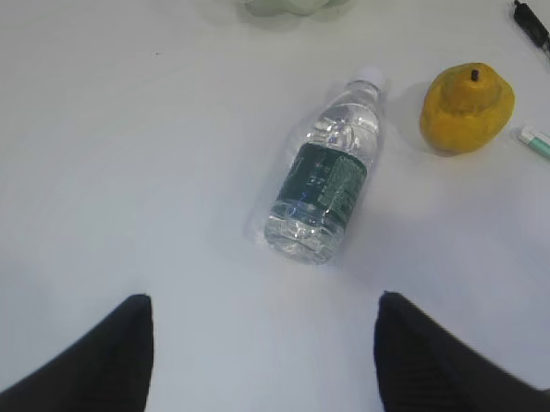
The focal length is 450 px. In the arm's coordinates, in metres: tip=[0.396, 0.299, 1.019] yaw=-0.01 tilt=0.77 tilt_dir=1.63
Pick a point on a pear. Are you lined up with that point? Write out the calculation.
Pear: pixel (467, 108)
Going straight down, the gripper lands at: (280, 373)
Offset right in the image ~ 0.147 m
Offset up in the image ~ 0.189 m
Image right, in the arm's axes = (cos(yaw), sin(yaw)) = (cos(-0.01), sin(-0.01)) = (1.000, -0.010)
Image up, in the arm's axes = (-sin(yaw), cos(yaw)) = (0.010, 1.000)
Move = offset right * image right + offset up * image up = 0.147 * (1.000, -0.010) + 0.189 * (0.010, 1.000) = (0.149, 0.188) m
Target = tip + move = (0.396, 0.299) + (0.149, 0.188) = (0.545, 0.487) m
Distance to move = sqrt(0.149**2 + 0.188**2) = 0.240 m
Lined up (within 0.02 m)? 0.240 >= 0.02, so no
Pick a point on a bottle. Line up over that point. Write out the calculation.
Bottle: pixel (323, 176)
Going straight down, the gripper lands at: (280, 373)
Offset right in the image ~ 0.037 m
Offset up in the image ~ 0.137 m
Image right, in the arm's axes = (cos(yaw), sin(yaw)) = (cos(-0.01), sin(-0.01)) = (1.000, -0.010)
Image up, in the arm's axes = (-sin(yaw), cos(yaw)) = (0.010, 1.000)
Move = offset right * image right + offset up * image up = 0.037 * (1.000, -0.010) + 0.137 * (0.010, 1.000) = (0.038, 0.137) m
Target = tip + move = (0.396, 0.299) + (0.038, 0.137) = (0.434, 0.436) m
Distance to move = sqrt(0.038**2 + 0.137**2) = 0.142 m
Lined up before moving (within 0.02 m)? 0.142 >= 0.02, so no
